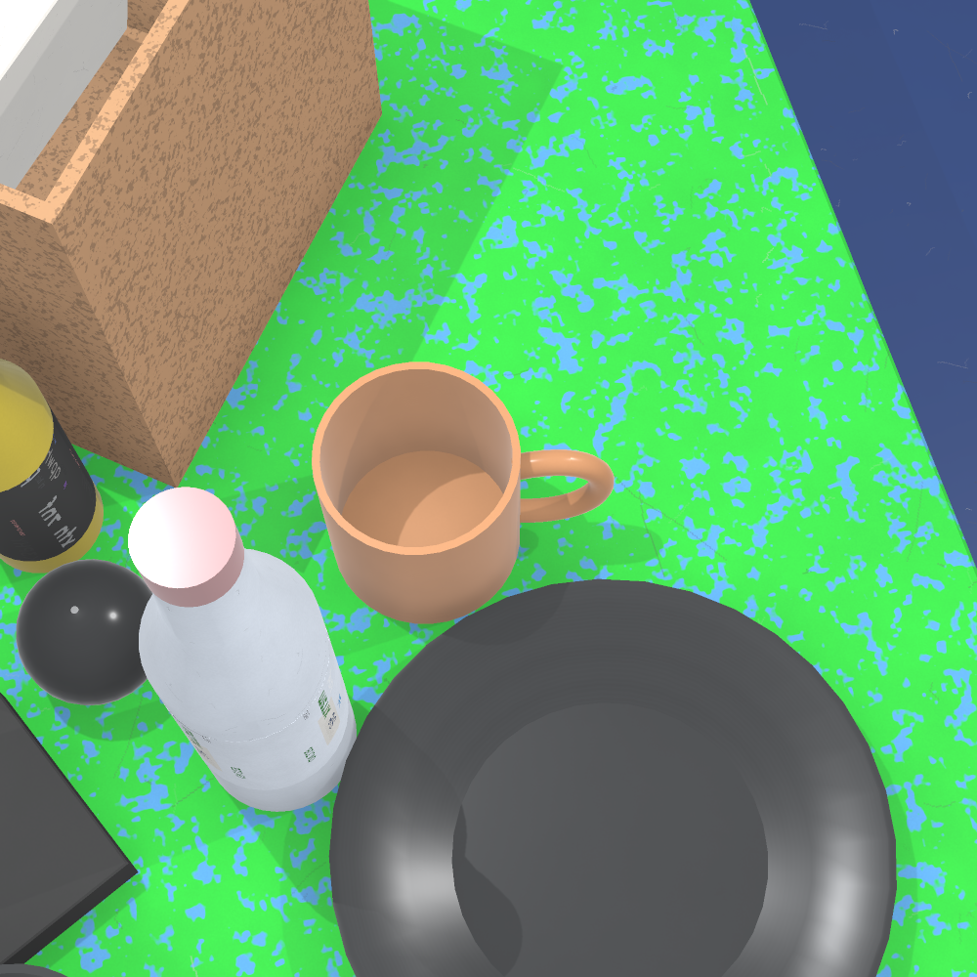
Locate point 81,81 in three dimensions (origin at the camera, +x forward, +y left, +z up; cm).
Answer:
(73.7, 16.5, 16.5)

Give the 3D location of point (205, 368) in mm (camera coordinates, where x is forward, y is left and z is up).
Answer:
(735, 114, 48)

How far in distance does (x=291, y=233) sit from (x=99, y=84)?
0.14m

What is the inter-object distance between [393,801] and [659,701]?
0.368ft

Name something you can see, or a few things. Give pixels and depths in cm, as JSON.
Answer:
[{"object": "mug", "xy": [434, 488], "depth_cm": 75.3}, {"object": "ball", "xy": [84, 632], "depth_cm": 67.9}]

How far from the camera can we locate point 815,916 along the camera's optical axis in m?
0.68

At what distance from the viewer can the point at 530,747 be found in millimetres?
713

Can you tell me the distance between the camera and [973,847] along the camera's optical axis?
0.70 m

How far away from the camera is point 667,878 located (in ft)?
2.27

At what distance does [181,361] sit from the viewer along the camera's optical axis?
2.314ft

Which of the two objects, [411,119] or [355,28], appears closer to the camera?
[355,28]

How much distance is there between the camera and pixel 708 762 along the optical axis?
2.328 ft

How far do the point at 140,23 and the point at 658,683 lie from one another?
0.39 meters

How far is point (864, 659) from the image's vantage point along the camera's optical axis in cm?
72.8

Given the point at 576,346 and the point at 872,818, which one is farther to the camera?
the point at 576,346

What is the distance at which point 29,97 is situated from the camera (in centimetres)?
68.4

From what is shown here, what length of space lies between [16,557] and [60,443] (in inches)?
2.78

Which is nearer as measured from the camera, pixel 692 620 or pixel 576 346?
pixel 692 620
